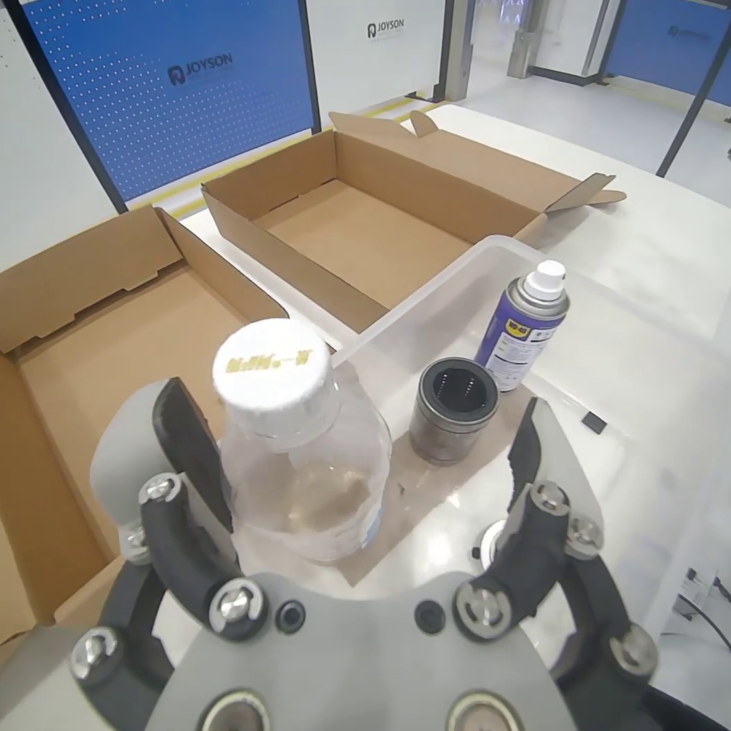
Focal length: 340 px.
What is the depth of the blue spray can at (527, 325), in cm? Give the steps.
Real size ≈ 4.2 cm
Edges: (497, 305), (550, 340)
Size in pixels = √((550 − 497)² + (340 − 305)²) = 64 px
Distance = focal length × real size ÷ size in pixels = 340 × 4.2 ÷ 64 = 22.3 cm
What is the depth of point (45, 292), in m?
0.316
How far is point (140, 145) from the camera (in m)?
1.761
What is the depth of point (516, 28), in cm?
310.5
